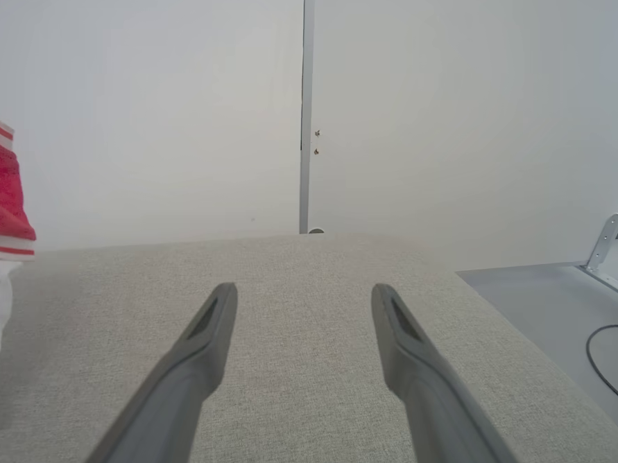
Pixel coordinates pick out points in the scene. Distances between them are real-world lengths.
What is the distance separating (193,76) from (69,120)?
0.721ft

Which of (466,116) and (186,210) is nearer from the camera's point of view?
(186,210)

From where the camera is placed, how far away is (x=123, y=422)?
0.06 meters

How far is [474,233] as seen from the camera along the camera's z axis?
0.93 m

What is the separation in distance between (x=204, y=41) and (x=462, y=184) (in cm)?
64.9

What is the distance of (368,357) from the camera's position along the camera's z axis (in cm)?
29.3

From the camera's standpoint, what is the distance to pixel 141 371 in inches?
10.30

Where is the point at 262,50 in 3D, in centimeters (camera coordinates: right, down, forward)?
(-7.9, -30.6, 60.1)

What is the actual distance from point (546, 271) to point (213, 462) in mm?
1314

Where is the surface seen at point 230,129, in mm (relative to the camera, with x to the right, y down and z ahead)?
(-143, -185, 639)

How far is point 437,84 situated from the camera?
2.480ft

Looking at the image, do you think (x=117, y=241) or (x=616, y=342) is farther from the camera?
(x=616, y=342)

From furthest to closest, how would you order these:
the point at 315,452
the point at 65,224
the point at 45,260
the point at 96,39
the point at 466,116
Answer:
1. the point at 466,116
2. the point at 65,224
3. the point at 96,39
4. the point at 45,260
5. the point at 315,452

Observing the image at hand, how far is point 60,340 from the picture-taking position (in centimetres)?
28.4

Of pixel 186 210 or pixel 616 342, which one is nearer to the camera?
pixel 186 210

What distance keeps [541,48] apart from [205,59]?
2.317 ft

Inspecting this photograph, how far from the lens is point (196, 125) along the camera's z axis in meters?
0.62

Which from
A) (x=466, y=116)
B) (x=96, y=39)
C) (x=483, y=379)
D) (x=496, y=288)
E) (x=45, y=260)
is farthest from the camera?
(x=496, y=288)

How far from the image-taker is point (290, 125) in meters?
0.66

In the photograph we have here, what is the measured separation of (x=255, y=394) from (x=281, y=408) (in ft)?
0.08

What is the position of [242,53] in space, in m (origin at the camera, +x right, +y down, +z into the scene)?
(-0.112, -0.299, 0.597)

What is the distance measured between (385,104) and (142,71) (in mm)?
471

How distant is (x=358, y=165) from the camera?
791 mm
